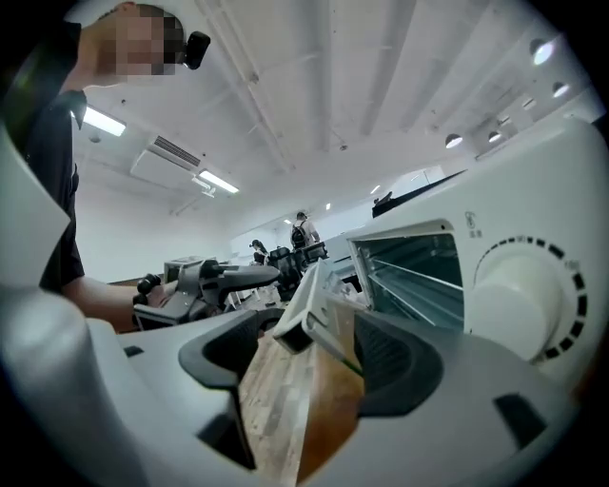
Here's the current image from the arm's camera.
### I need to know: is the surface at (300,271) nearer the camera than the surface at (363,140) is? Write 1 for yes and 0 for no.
1

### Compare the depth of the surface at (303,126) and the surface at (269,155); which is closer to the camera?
The surface at (303,126) is in front.

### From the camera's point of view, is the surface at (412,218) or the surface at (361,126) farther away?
The surface at (361,126), I'd say.

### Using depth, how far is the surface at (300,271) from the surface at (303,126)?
3.08 meters

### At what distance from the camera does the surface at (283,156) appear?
3.22 meters, roughly.

